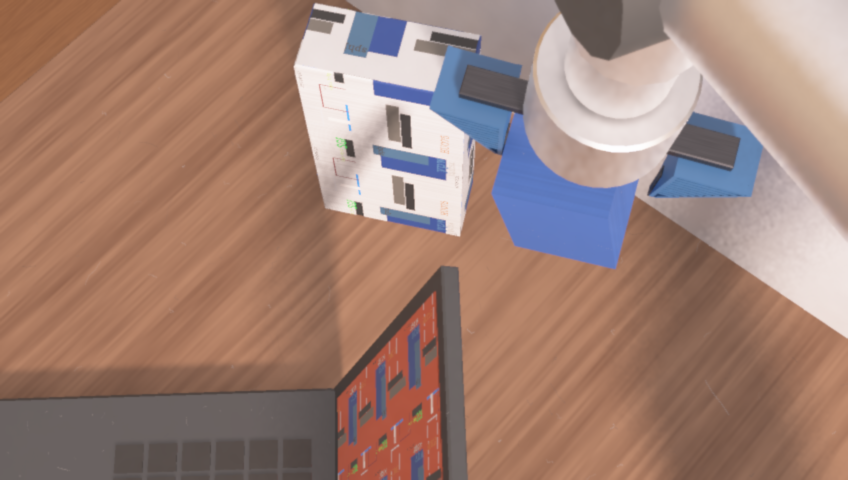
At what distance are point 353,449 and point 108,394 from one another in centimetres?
16.5

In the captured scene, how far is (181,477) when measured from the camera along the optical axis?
2.146 feet

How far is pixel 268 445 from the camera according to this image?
2.167 feet

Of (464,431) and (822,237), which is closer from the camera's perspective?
(464,431)

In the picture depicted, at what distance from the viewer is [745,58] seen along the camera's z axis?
0.273 m

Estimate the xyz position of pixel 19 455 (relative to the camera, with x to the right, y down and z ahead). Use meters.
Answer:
(-0.229, 0.122, 0.661)

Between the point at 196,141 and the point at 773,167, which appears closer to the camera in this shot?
the point at 773,167

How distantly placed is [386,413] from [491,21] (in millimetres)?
249

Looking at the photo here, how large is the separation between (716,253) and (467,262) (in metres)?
0.153

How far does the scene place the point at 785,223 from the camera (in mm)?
640

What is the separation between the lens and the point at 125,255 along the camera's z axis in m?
0.720

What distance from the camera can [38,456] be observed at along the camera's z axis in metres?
0.661

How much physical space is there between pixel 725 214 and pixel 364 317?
0.221m

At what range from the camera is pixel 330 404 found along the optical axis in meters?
0.670

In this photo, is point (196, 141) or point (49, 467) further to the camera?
point (196, 141)

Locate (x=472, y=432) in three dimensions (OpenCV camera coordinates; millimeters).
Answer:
(28, 111, 675)

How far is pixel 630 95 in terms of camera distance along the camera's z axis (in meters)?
0.405
